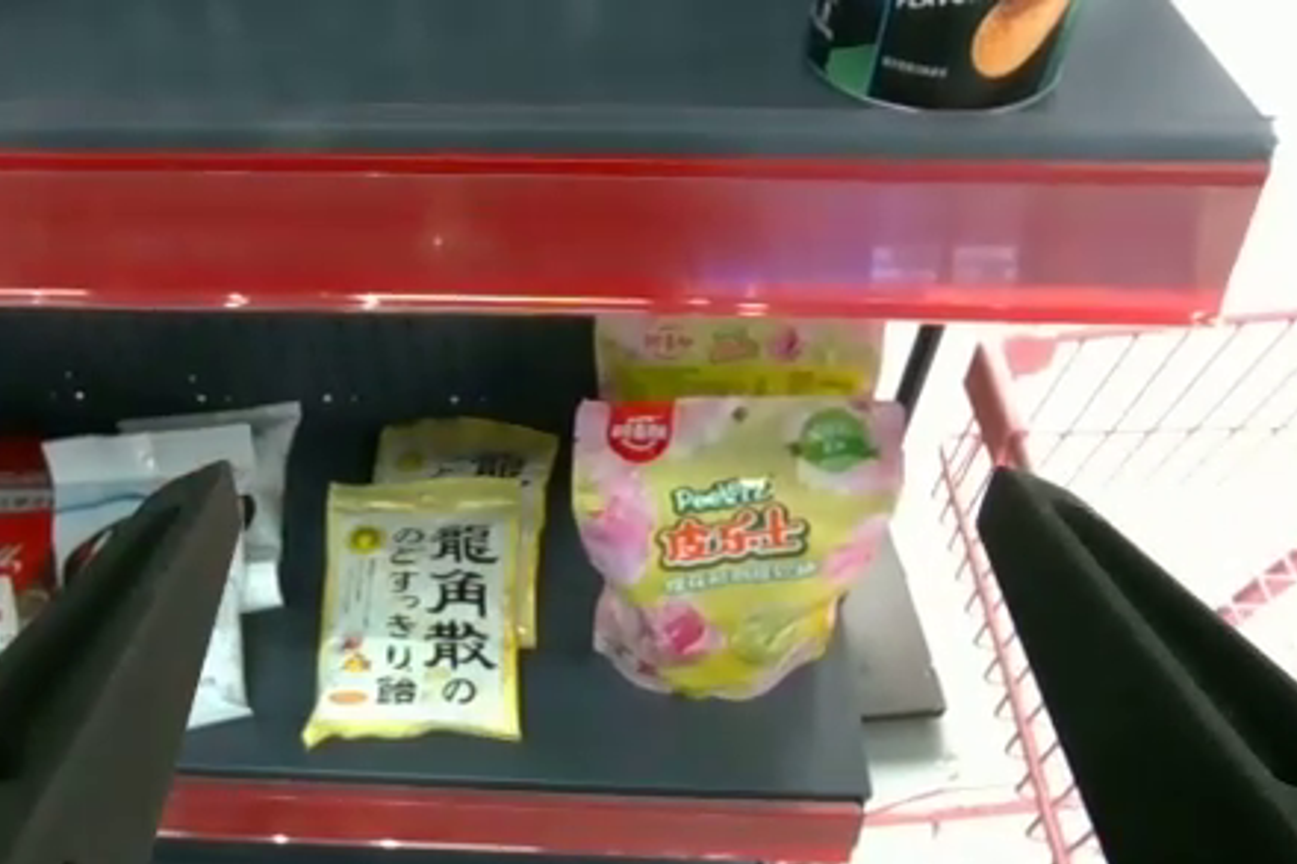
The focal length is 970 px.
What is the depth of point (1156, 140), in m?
0.233
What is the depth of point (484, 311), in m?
0.259
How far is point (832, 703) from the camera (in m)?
0.621
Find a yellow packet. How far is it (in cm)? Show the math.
Location: (420, 653)
Endpoints: (325, 611), (511, 611)
Apparent span = 511 − 325 = 186 px
Actual span ≈ 12.1 cm
Distance = focal length × actual span / apparent span = 970 × 12.1 / 186 = 63.1 cm
